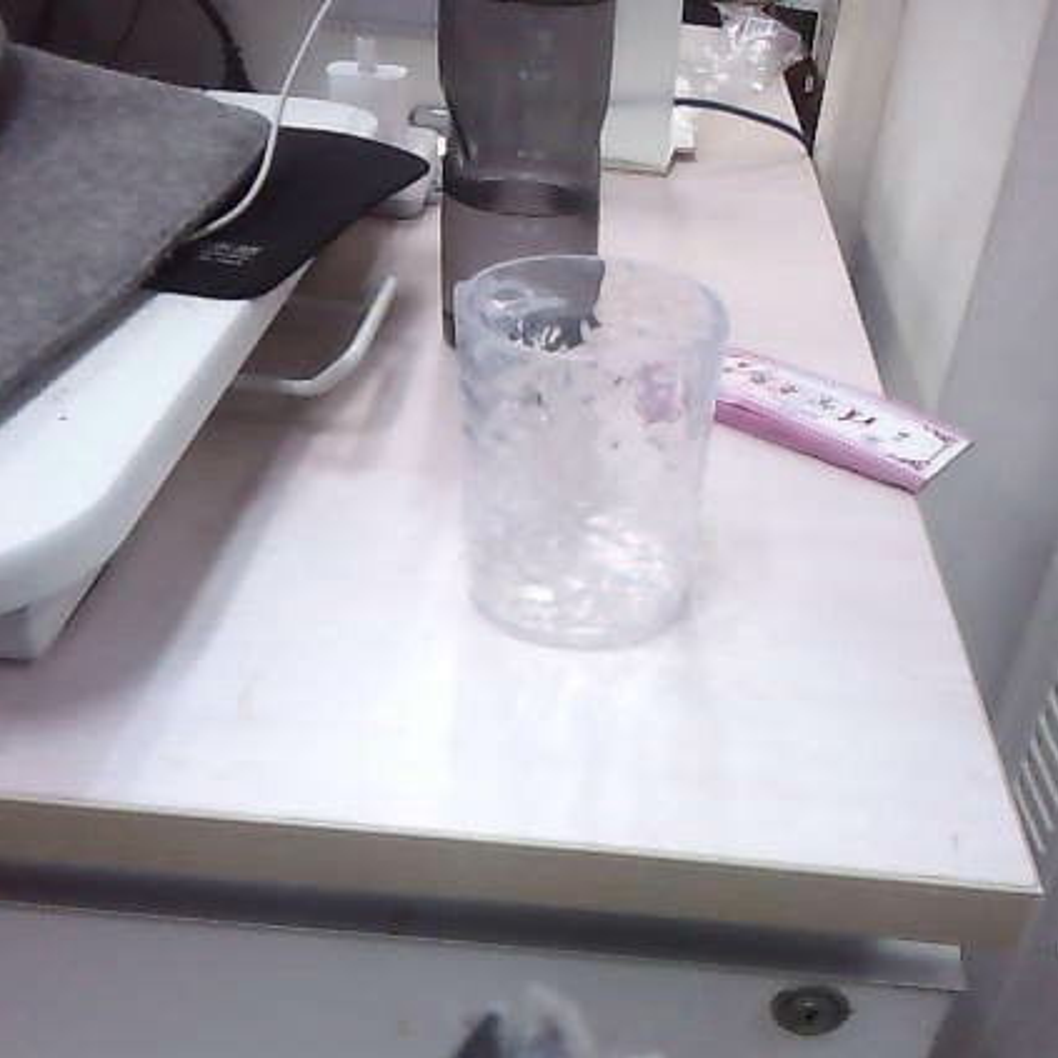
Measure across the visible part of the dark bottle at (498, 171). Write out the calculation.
Physical size: about 6.8 cm
Endpoints: (443, 171), (599, 171)
Apparent size = 599 - 443 = 156 px
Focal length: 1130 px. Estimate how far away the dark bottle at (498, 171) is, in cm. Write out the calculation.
Distance from the camera = focal length * physical size / apparent size = 1130 * 6.8 / 156 = 49.3 cm
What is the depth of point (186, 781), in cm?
30.4
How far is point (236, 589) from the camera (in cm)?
36.9
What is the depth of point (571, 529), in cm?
33.8
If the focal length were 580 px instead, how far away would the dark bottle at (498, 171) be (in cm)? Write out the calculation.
Distance from the camera = focal length * physical size / apparent size = 580 * 6.8 / 156 = 25.3 cm
